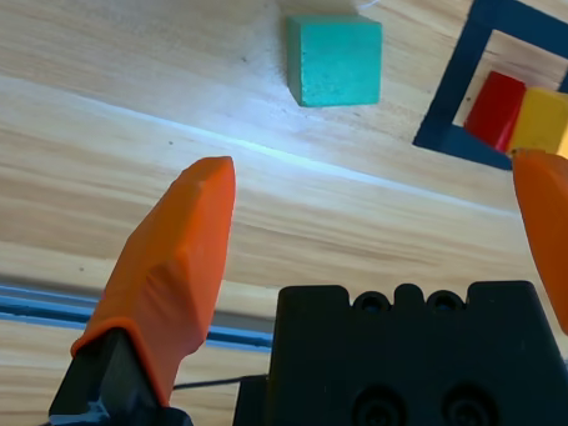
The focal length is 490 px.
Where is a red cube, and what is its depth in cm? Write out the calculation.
Location: (491, 120)
Edges: (483, 140), (514, 79)
Span in pixels = sqrt((514 - 483)**2 + (140 - 79)**2) = 68 px
Real span ~ 3.9 cm
Distance from the camera = focal length * real span / span in pixels = 490 * 3.9 / 68 = 28.1 cm
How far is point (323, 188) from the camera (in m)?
0.302
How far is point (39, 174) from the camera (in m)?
0.256
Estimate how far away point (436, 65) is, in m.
0.293
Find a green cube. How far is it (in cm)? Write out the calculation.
Location: (333, 49)
Edges: (334, 16), (334, 105)
Span in pixels = 105 - 16 = 89 px
Real span ~ 4.2 cm
Distance from the camera = focal length * real span / span in pixels = 490 * 4.2 / 89 = 23.1 cm
